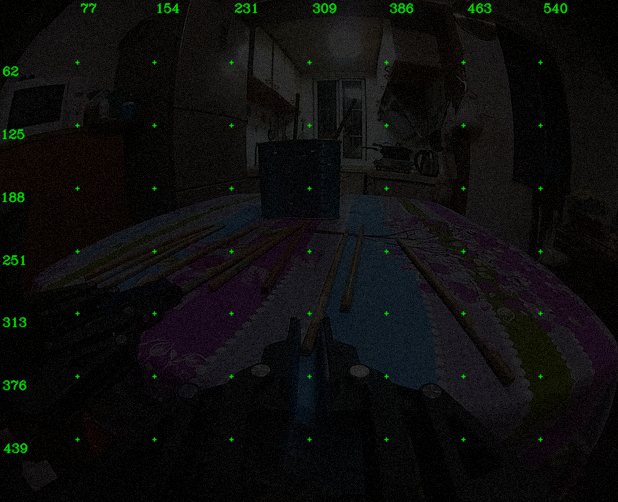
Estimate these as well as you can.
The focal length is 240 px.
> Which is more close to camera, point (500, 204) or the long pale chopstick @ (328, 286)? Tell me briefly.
The long pale chopstick @ (328, 286), I think.
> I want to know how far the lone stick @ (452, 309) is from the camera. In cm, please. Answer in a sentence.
I'd say 14.4 centimeters.
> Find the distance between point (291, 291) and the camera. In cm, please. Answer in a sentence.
Its depth is about 17.7 centimeters.
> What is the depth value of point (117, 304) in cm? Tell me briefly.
11.3 centimeters or so.
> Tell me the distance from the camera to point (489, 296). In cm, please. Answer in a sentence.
I'd estimate 15.5 centimeters.
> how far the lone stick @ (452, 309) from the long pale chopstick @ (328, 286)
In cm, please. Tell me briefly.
Just about 9.4 centimeters.
